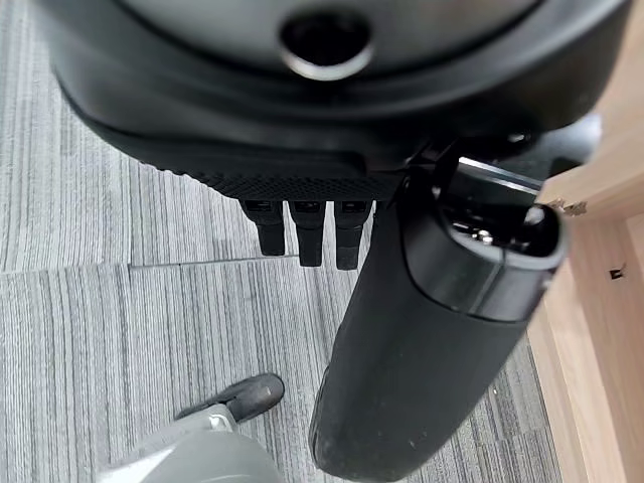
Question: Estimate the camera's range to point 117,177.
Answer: Approximately 0.536 m.

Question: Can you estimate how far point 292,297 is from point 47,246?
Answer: I get 0.403 m.

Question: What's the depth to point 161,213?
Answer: It's roughly 0.544 m from the lens.

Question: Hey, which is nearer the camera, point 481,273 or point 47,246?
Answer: Point 481,273, I think.

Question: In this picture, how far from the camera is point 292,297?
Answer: Maybe 0.577 m.

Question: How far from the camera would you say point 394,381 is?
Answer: The camera is 0.064 m from point 394,381.

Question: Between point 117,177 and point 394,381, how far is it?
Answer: Looks like 0.639 m.

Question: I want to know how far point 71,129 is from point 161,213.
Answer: Estimated: 0.212 m.

